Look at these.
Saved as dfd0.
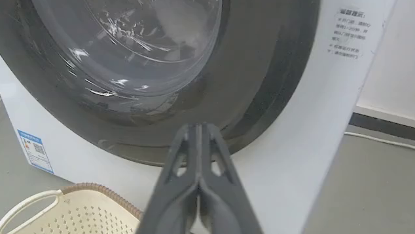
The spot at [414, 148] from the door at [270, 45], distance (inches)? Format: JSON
{"value_in": 31.2}
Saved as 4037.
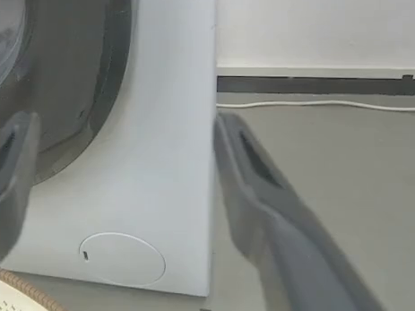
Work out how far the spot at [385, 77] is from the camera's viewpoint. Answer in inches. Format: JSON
{"value_in": 38.9}
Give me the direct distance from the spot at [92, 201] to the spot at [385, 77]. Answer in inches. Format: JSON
{"value_in": 28.4}
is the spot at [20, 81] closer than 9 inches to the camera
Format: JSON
{"value": false}
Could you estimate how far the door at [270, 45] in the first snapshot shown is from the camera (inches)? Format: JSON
{"value_in": 11.9}
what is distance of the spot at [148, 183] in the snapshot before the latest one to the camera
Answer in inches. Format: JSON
{"value_in": 23.1}
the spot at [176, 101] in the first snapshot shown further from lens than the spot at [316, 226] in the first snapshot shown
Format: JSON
{"value": false}
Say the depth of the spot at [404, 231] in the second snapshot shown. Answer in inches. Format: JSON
{"value_in": 29.9}
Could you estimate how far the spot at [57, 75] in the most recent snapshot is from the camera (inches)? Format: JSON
{"value_in": 13.8}
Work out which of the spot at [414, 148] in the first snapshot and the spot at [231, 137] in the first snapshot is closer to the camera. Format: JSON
{"value": "spot at [231, 137] in the first snapshot"}
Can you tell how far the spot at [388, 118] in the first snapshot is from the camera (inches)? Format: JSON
{"value_in": 35.8}
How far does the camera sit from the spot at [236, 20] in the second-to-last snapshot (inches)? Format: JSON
{"value_in": 12.6}
